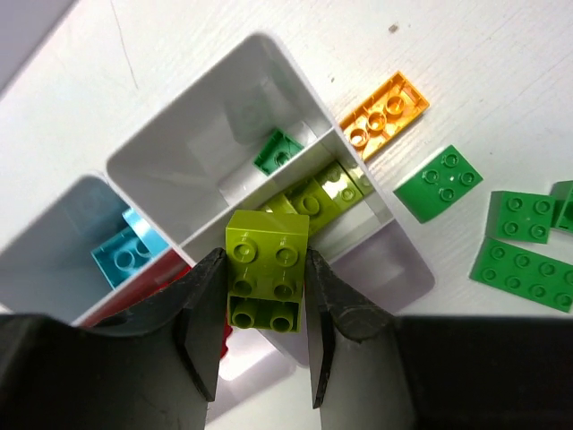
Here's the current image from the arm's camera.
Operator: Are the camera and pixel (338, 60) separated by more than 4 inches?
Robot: Yes.
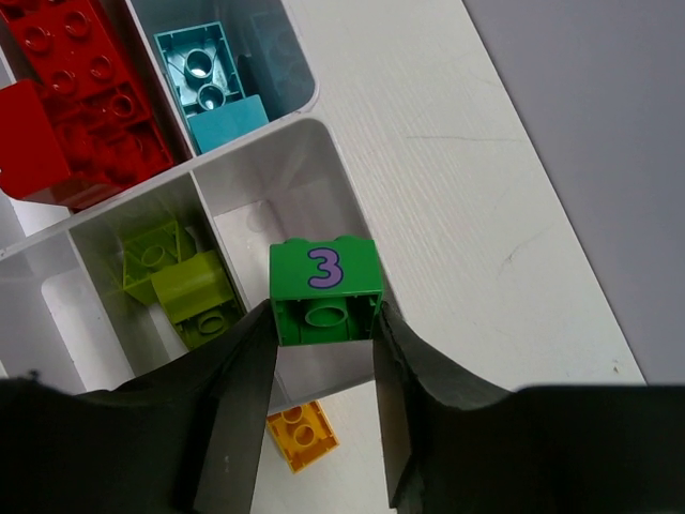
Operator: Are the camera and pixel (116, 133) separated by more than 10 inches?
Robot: No.
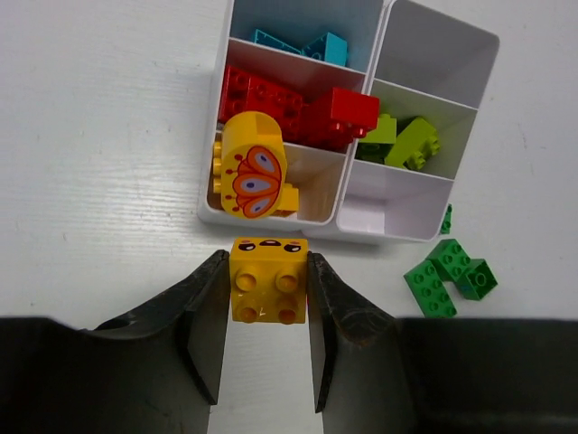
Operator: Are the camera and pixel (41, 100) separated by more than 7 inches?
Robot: Yes.
